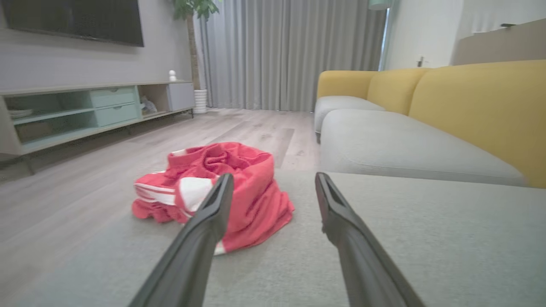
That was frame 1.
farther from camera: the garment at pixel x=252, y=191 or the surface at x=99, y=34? The surface at x=99, y=34.
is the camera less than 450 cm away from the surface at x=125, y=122 Yes.
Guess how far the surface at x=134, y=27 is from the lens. 210 cm.
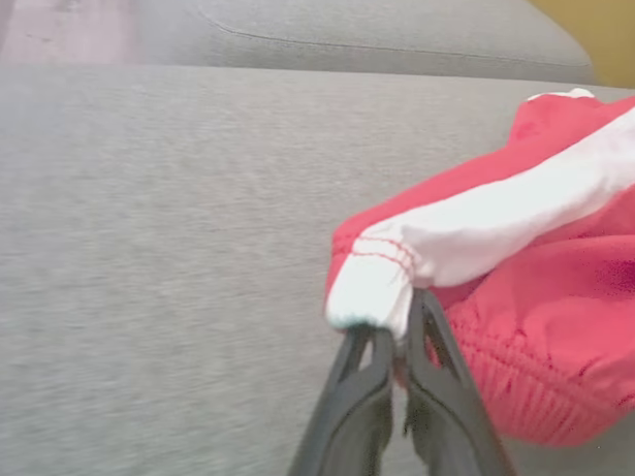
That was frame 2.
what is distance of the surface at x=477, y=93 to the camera 38 cm.
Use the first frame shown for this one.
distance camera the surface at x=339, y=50 326 cm.
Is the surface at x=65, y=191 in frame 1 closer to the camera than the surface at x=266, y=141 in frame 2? No.
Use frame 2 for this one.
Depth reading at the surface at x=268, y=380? 17 cm.
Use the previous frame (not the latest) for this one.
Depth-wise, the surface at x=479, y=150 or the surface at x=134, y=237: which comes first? The surface at x=134, y=237.
